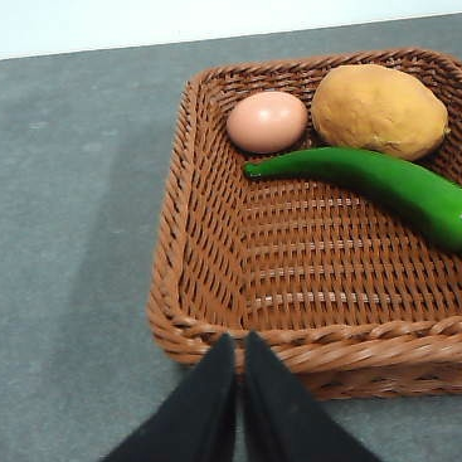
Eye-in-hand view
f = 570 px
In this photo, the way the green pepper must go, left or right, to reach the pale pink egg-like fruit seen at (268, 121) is left.
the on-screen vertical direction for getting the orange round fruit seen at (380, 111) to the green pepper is down
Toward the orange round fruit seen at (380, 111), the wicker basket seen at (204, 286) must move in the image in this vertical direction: up.
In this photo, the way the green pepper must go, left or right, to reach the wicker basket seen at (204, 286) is left.
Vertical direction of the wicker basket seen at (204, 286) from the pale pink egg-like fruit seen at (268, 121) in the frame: down
